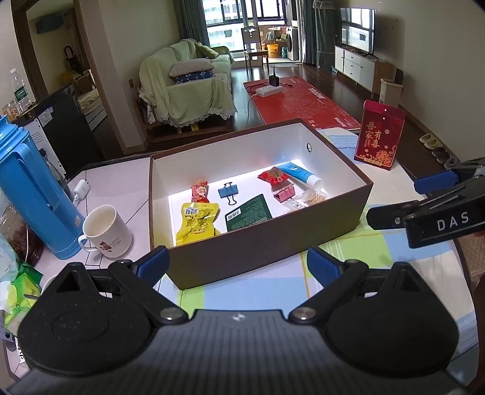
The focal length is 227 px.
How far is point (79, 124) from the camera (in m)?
0.834
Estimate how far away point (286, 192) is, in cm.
45.9
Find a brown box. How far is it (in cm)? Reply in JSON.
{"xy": [266, 239], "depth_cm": 30.8}
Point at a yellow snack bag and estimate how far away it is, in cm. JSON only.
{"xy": [199, 223], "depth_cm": 42.0}
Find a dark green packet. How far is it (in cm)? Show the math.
Position in the image: (248, 212)
Edges: (225, 222), (267, 206)
Size in the image = sqrt((267 - 225)^2 + (222 - 206)^2) = 45 px
True size: about 8.8 cm
Distance = focal length * true size / size in the image = 227 * 8.8 / 45 = 44.4 cm
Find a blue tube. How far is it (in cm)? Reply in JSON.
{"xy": [300, 174], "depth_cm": 46.8}
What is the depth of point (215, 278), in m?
0.345
